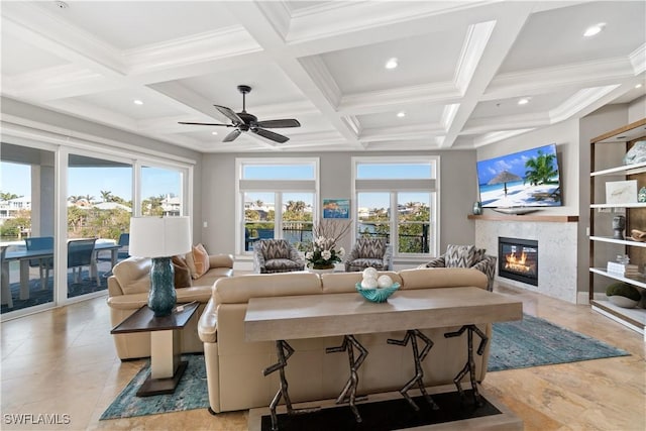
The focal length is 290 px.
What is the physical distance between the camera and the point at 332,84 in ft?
11.7

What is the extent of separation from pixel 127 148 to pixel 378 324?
17.6 feet

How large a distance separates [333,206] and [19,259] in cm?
521

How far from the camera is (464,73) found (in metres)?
3.16

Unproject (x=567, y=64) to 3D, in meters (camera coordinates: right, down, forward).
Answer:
(2.66, -1.64, 3.19)

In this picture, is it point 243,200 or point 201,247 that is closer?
point 201,247

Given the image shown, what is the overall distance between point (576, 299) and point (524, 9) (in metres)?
4.40

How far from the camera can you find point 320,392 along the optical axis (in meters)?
2.07

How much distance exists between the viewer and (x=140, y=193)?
5566 mm

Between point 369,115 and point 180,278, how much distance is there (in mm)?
3735

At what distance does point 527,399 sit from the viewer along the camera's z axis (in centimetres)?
223

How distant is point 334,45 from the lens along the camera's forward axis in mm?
2465

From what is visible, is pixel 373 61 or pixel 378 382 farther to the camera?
pixel 373 61

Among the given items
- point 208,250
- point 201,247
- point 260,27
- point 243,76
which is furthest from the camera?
point 208,250

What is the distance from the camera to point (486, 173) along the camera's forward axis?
20.0 feet

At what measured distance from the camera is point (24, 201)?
3.96 meters

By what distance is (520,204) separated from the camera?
5.29 m

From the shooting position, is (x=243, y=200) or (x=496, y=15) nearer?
(x=496, y=15)

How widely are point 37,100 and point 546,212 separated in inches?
301

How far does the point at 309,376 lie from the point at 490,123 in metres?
4.93

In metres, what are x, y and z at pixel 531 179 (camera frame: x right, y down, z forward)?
(3.62, -0.63, 5.10)

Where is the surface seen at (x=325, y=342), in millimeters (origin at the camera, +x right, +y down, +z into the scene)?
(18, 886, 2047)

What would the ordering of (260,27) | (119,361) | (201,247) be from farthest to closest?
(201,247) → (119,361) → (260,27)
